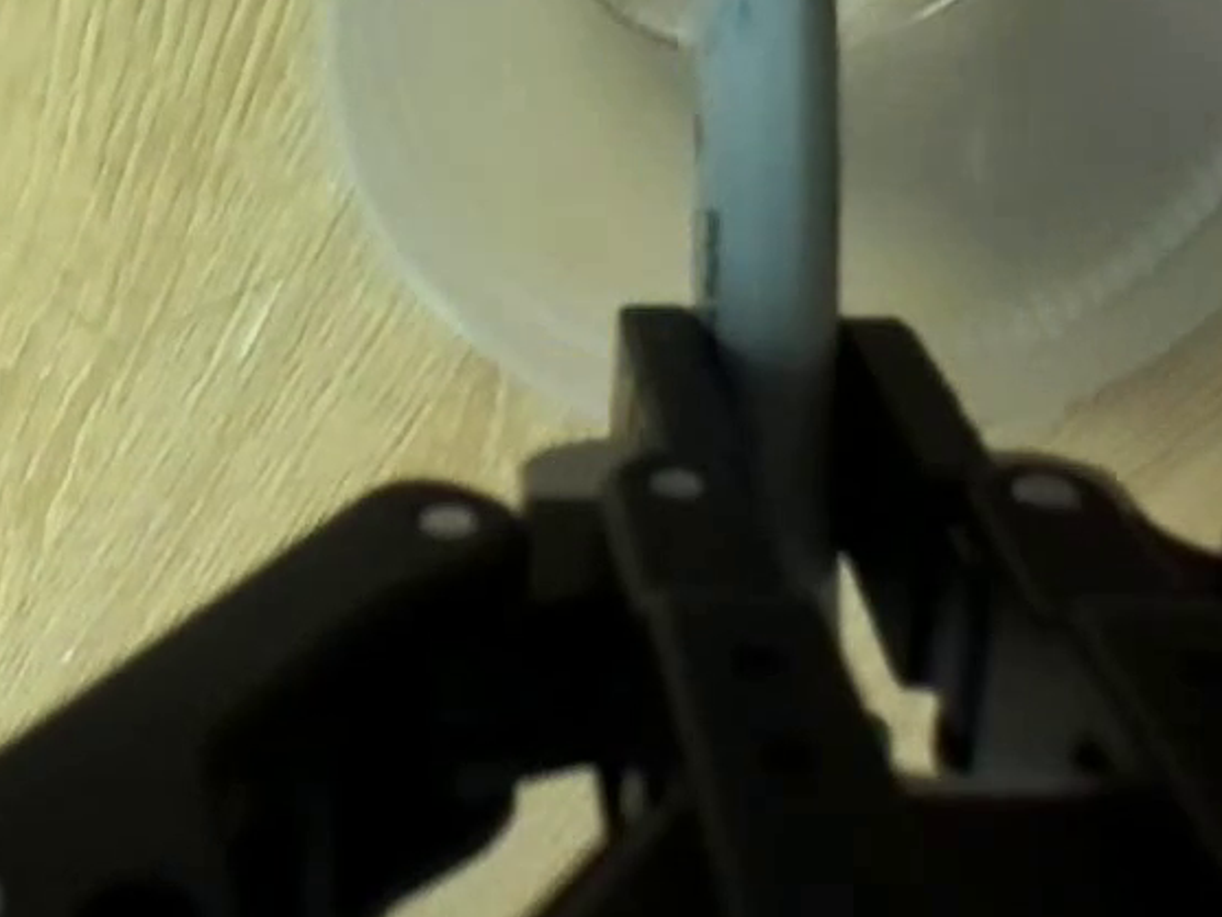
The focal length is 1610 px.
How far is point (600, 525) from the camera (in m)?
0.128
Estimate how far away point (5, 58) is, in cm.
26.9
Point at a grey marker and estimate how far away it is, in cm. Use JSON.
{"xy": [768, 47], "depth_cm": 16.2}
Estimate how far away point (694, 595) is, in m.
0.110
